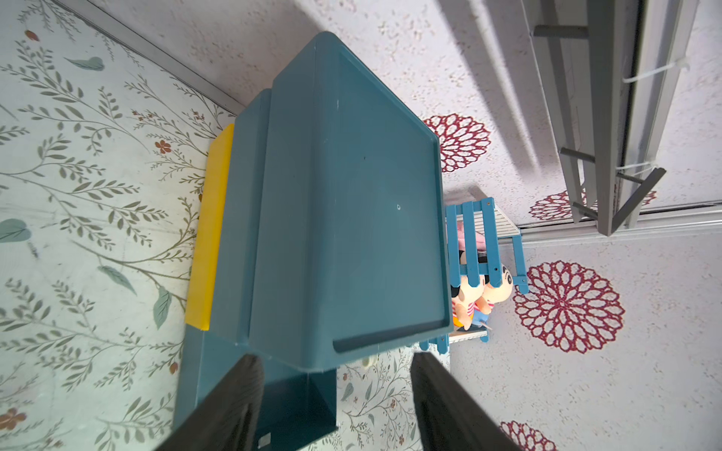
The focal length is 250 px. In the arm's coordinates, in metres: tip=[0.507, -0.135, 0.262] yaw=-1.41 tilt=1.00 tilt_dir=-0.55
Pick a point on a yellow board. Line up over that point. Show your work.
Yellow board: at (204, 267)
Where the gripper would land: (343, 365)
Gap right in the image ≈ 0.010 m (measured parallel to the ground, though from here the point appears left of the landing spot)
Gap up in the image ≈ 0.044 m
Image right, in the arm's axes = (cos(yaw), sin(yaw)) = (cos(-1.41), sin(-1.41)) = (0.160, -0.987)
Image up, in the arm's axes = (-sin(yaw), cos(yaw)) = (0.987, 0.160)
Move = gap right * image right + gap up * image up = 0.010 * (0.160, -0.987) + 0.044 * (0.987, 0.160) = (0.045, -0.003) m
New position = tip + move = (0.507, -0.135) + (0.045, -0.003) = (0.552, -0.138) m
Distance to move = sqrt(0.045^2 + (-0.003)^2) = 0.045 m
Already lined up (within 0.02 m)? 0.045 >= 0.02, so no
